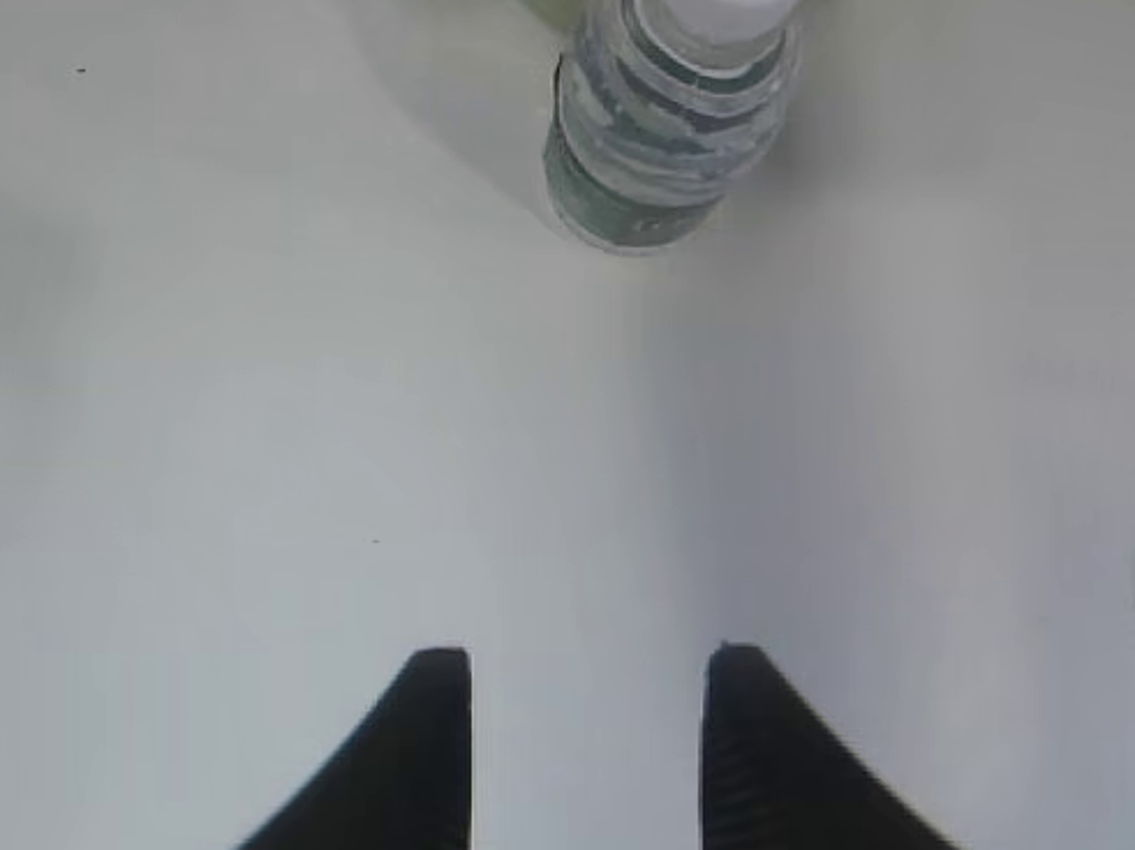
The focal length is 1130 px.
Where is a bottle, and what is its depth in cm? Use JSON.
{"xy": [676, 75], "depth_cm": 25.6}
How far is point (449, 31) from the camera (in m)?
0.396
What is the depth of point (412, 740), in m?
0.095
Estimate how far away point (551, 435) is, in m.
0.392
